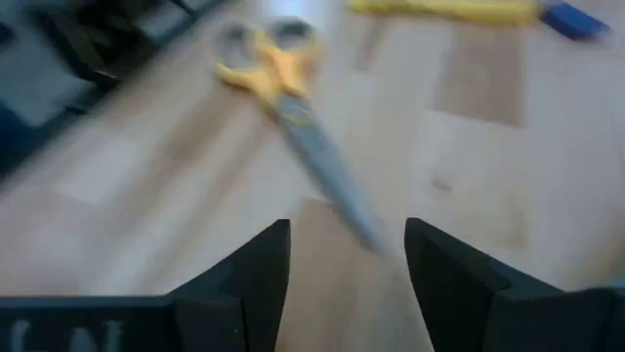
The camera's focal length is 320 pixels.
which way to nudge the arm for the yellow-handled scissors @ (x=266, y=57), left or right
left
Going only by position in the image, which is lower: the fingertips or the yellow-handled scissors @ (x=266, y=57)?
The fingertips.
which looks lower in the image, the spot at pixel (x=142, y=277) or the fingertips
The spot at pixel (x=142, y=277).
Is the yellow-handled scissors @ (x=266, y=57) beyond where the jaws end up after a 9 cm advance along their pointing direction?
Yes.
